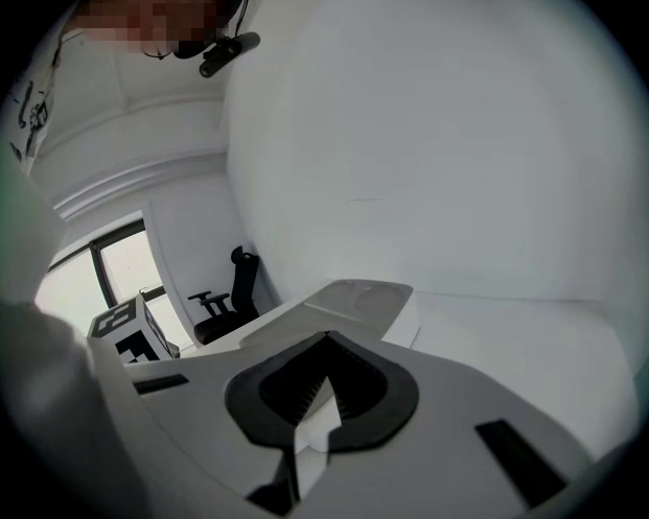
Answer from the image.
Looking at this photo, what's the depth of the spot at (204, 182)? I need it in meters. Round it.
About 1.4 m from the camera.
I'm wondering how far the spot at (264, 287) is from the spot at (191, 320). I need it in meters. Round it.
About 0.9 m apart.
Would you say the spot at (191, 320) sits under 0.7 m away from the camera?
Nope
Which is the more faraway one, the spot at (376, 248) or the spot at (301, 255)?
The spot at (301, 255).
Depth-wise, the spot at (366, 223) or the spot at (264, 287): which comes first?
The spot at (366, 223) is in front.
